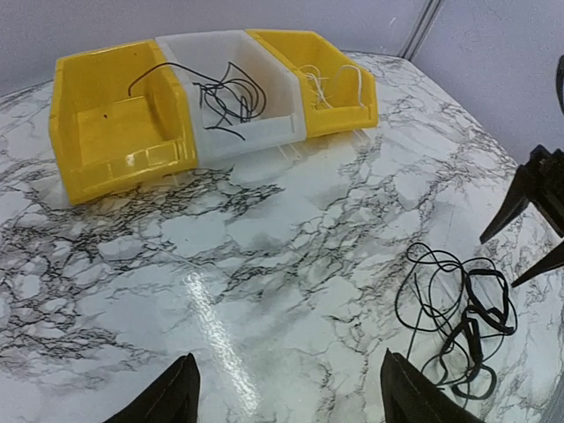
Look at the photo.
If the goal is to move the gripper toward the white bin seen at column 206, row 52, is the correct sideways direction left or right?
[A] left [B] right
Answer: A
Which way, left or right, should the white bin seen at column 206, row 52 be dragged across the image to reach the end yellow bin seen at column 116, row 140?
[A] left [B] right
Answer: A
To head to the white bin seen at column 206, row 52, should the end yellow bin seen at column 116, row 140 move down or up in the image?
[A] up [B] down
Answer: A
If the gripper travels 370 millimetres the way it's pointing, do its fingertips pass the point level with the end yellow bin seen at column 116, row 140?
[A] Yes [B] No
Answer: A
